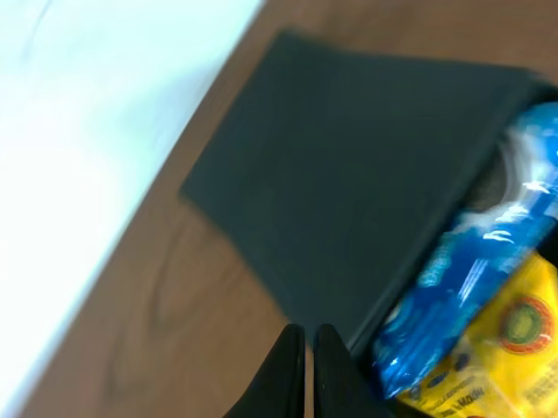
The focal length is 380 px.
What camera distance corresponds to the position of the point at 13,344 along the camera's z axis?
42.2 centimetres

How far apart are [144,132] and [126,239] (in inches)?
4.55

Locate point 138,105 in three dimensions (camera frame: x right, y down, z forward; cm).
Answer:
(-14.0, -10.5, 39.0)

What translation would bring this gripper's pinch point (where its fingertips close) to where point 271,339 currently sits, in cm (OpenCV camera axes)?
(-1.2, 7.5, 22.2)

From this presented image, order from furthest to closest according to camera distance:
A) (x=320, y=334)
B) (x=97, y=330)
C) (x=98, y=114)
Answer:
(x=97, y=330), (x=98, y=114), (x=320, y=334)

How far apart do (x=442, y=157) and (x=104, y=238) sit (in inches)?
14.21

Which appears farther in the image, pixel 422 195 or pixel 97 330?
pixel 97 330

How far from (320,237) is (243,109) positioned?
0.179m

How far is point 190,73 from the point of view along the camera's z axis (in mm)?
406

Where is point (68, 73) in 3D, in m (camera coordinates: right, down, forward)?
(-0.187, -0.120, 0.347)

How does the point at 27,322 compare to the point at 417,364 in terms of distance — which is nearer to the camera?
the point at 417,364

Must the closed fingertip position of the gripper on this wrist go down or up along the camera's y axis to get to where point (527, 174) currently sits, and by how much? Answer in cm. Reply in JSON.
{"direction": "up", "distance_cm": 5.1}

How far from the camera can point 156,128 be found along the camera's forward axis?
0.408 m

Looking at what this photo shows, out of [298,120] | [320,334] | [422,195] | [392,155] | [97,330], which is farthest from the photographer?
[97,330]

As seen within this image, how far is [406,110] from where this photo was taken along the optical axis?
24.8 centimetres

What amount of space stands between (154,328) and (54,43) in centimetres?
27.0

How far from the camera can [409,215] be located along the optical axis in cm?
21.3

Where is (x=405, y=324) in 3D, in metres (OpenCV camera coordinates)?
(0.069, 0.063, 0.202)

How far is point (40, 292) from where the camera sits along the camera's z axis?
41.3 centimetres

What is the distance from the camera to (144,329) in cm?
38.0

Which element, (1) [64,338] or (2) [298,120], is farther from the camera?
(1) [64,338]

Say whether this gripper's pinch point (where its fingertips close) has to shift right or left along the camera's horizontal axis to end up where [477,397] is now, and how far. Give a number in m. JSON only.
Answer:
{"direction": "right", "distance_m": 0.090}

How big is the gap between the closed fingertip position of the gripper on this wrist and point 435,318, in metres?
0.127

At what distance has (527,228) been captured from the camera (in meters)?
0.175

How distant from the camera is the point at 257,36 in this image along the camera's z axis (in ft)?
1.276

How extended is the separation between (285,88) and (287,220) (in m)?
0.139

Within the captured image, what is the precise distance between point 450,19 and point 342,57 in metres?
0.093
